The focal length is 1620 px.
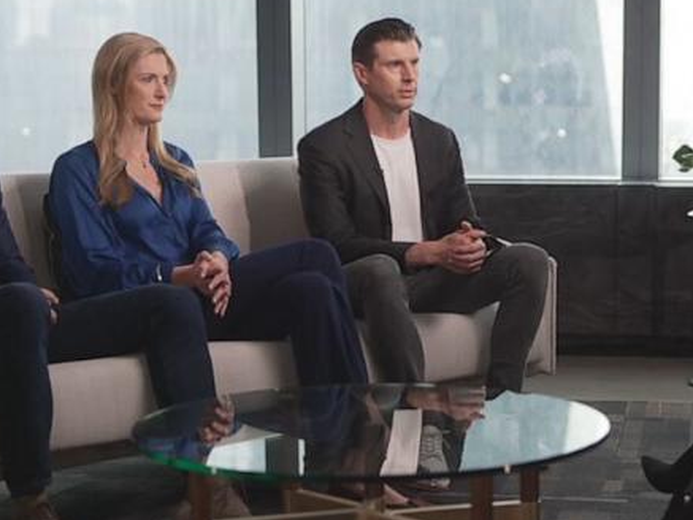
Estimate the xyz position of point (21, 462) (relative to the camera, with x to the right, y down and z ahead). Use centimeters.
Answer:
(-68, 42, 343)

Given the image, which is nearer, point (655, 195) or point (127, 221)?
point (127, 221)

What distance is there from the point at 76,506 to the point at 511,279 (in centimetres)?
130

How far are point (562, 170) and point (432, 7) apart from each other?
2.80 ft

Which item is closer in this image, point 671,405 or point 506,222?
point 671,405

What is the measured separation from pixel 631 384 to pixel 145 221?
232cm

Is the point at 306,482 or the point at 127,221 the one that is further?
the point at 127,221

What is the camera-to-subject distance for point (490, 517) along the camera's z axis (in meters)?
2.85

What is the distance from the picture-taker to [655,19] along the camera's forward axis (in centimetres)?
640

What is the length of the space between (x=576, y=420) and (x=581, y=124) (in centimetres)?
359

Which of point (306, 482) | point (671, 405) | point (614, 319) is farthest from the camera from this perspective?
point (614, 319)

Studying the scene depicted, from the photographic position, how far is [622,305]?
630cm

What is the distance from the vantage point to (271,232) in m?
4.77

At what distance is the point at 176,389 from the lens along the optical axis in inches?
147

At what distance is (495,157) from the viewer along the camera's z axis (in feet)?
21.9

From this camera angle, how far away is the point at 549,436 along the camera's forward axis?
9.74 ft

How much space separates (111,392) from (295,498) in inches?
23.8

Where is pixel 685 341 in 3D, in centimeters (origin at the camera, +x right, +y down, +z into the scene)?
(134, 32, 634)

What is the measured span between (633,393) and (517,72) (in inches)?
64.0

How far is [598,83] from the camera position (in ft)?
21.4

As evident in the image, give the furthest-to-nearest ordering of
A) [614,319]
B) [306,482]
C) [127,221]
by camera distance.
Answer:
[614,319] > [127,221] > [306,482]

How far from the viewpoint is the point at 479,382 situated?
4.51 metres

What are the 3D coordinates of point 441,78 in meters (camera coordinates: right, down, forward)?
(0.39, -0.75, 6.68)
